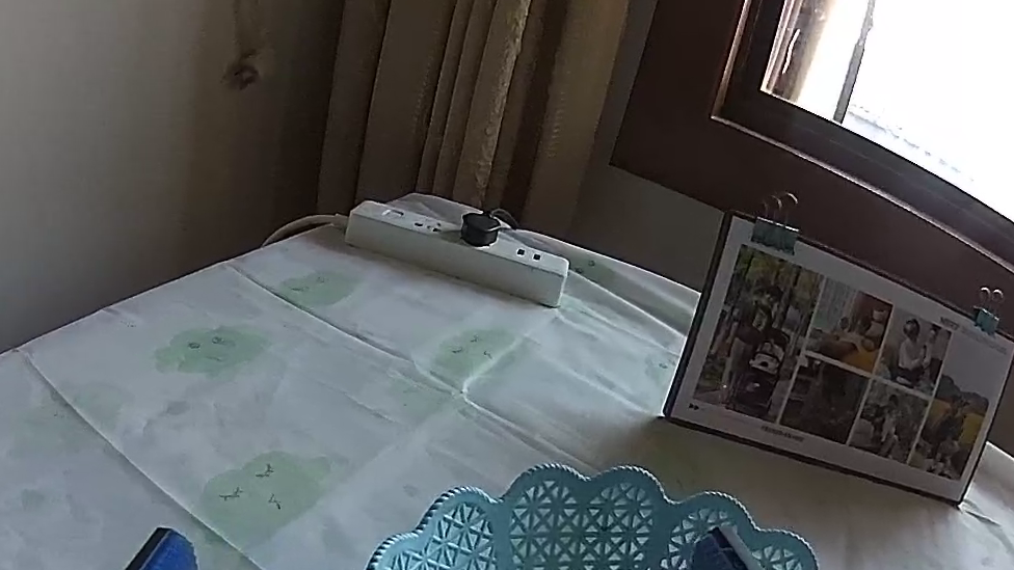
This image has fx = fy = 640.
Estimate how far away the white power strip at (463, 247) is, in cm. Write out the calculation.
True span ≈ 18.5 cm
Opposite edges: (350, 214), (565, 278)
Apparent span = sqrt((565 - 350)^2 + (278 - 214)^2) = 224 px
Distance from the camera = focal length * true span / apparent span = 640 * 18.5 / 224 = 52.9 cm
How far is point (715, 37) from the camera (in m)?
0.708
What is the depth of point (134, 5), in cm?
53.8
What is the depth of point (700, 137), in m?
0.771
